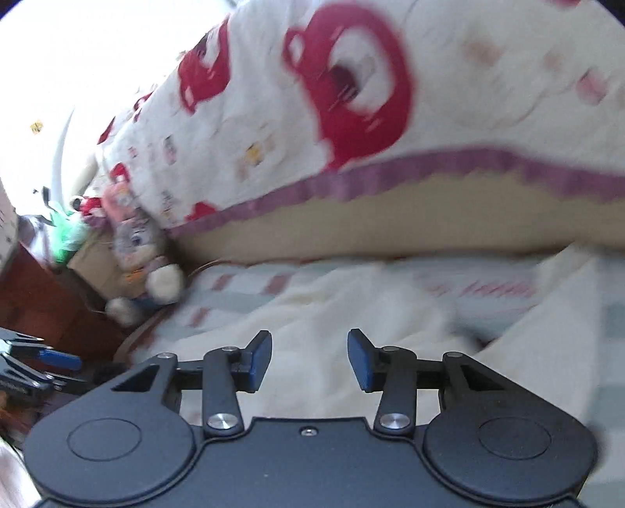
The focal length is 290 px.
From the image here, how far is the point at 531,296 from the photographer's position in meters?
0.341

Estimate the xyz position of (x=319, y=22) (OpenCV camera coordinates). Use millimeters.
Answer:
(15, -324, 289)

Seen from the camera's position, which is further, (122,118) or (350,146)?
(122,118)

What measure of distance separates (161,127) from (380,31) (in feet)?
1.814

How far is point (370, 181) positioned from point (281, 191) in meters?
0.201

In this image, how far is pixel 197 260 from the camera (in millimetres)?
1015

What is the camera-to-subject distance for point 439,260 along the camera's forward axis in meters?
0.482

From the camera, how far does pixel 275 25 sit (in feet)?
1.041

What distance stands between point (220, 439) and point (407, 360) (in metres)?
0.062

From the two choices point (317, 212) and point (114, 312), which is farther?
point (114, 312)

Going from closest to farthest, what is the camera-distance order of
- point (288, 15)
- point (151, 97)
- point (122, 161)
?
point (288, 15), point (151, 97), point (122, 161)

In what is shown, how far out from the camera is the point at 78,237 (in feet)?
2.666

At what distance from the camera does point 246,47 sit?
1.192 feet

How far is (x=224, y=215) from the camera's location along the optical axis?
708 millimetres

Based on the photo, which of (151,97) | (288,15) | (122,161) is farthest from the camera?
(122,161)

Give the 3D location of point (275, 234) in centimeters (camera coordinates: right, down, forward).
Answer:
(-7.6, -7.7, 68.8)

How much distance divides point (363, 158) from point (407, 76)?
140 millimetres

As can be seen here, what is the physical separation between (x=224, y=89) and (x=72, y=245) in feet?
2.670

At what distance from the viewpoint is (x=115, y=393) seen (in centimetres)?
5.8

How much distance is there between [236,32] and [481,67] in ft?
1.202

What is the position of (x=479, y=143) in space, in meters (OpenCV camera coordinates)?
(0.228, -0.165, 0.317)

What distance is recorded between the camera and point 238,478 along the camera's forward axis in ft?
0.132
